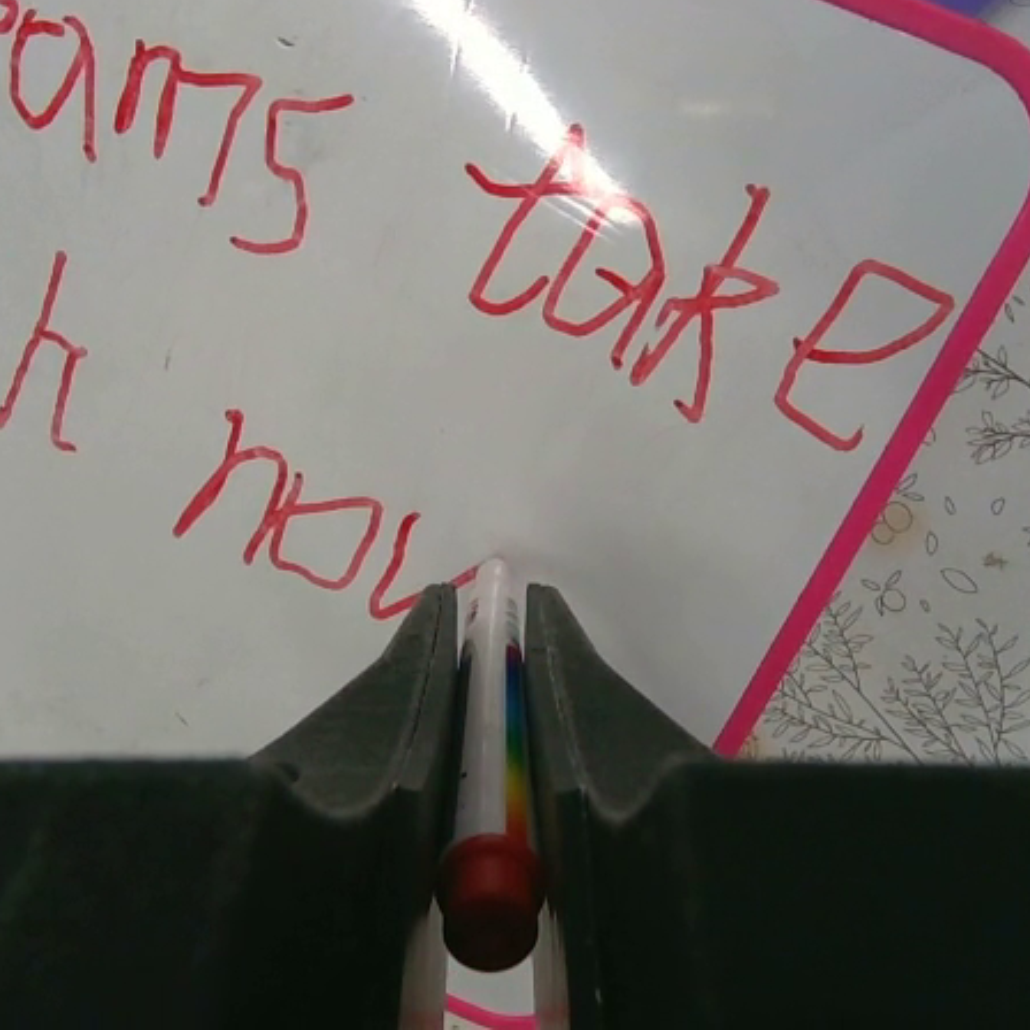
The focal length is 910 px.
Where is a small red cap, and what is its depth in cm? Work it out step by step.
Pixel: (490, 890)
Opposite edges: (489, 835), (489, 971)
Apparent span = 971 - 835 = 136 px
Real span ≈ 1.2 cm
Distance from the camera = focal length · real span / apparent span = 910 · 1.2 / 136 = 8.0 cm
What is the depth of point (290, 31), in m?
0.181
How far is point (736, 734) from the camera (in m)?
0.210
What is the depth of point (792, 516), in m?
0.190
